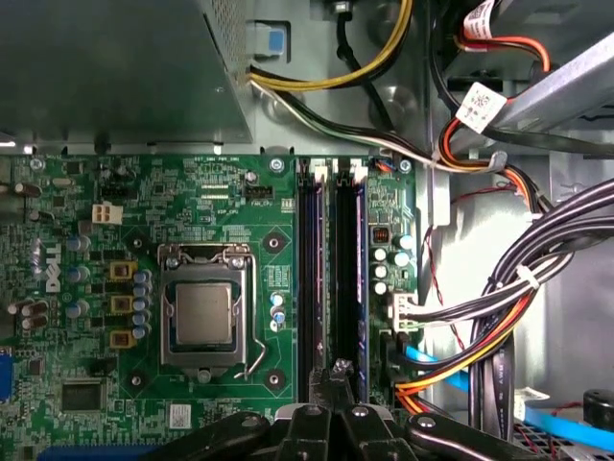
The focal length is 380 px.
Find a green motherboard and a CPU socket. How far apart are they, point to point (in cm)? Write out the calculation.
Green motherboard: pixel (118, 245), depth: about 20.9 cm
CPU socket: pixel (207, 287), depth: about 20.4 cm
Gap in the image plane: about 5.6 cm
Depth gap = 20.9 - 20.4 = 0.5 cm
Total distance = sqrt(gap in the image plane^2 + depth gap^2) = sqrt(5.6^2 + 0.5^2) = 5.6 cm
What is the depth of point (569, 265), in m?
0.234
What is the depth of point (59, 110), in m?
0.169
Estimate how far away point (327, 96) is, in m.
0.227
